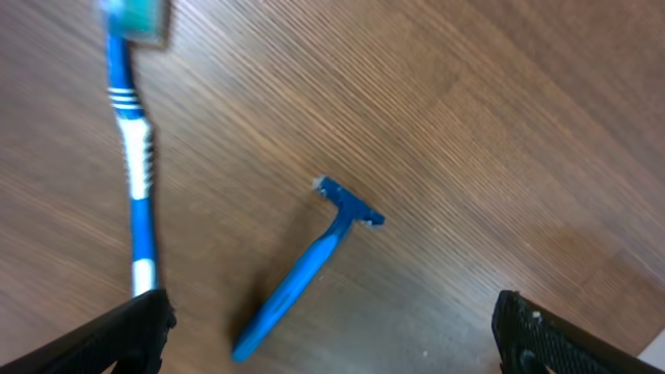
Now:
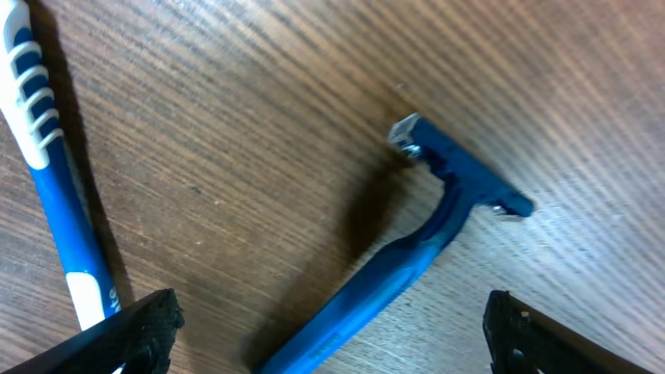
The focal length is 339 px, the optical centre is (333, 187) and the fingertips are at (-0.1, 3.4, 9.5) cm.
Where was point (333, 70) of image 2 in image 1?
[285, 155]
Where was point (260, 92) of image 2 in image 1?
[250, 166]
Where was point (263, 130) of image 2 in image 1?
[250, 183]
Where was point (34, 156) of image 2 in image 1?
[141, 192]
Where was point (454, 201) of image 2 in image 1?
[342, 215]
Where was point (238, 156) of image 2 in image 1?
[236, 196]
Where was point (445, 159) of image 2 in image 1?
[338, 195]
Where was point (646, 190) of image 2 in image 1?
[445, 214]
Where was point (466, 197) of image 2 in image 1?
[348, 214]
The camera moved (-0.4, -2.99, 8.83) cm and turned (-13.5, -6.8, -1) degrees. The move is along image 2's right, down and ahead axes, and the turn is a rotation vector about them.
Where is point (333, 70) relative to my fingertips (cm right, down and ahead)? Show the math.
Match in image 1: (285, 155)
Lens distortion: small
With the camera's turn undone = (285, 155) rotated by (13.5, 6.8, 1) degrees = (326, 71)
Parallax in x = 326 - 333 = -7 px, too small to triangulate
Estimated depth ≈ 8.2 cm
Right of the camera = (x - centre x) × depth / focal length = (333 - 333) × 8.2 / 339 = 0.0 cm
Down from the camera = (y - centre y) × depth / focal length = (70 - 187) × 8.2 / 339 = -2.8 cm
From the fingertips = (right, down, depth) - fingertips = (0.0, -2.8, 8.2) - (-0.1, 3.4, 9.5) = (0.1, -6.2, -1.3) cm
Between the fingers? no
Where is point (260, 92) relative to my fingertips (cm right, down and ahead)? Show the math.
Match in image 1: (250, 166)
Lens distortion: small
With the camera's turn undone = (250, 166) rotated by (13.5, 6.8, 1) degrees = (290, 83)
Parallax in x = 290 - 260 = 30 px
Pixels from centre = 290 - 333 = -43 px
Depth = (focal length × move right - pixels from centre × move ahead) / parallax = (339 × (-0.4) - (-43) × 8.83) / 30 = (-135.6 - (-379.69)) / 30 = 244.09 / 30 = 8.1 cm
Right of the camera = (x - centre x) × depth / focal length = (260 - 333) × 8.1 / 339 = -1.7 cm
Down from the camera = (y - centre y) × depth / focal length = (92 - 187) × 8.1 / 339 = -2.3 cm
From the fingertips = (right, down, depth) - fingertips = (-1.7, -2.3, 8.1) - (-0.1, 3.4, 9.5) = (-1.6, -5.7, -1.4) cm
Between the fingers? no
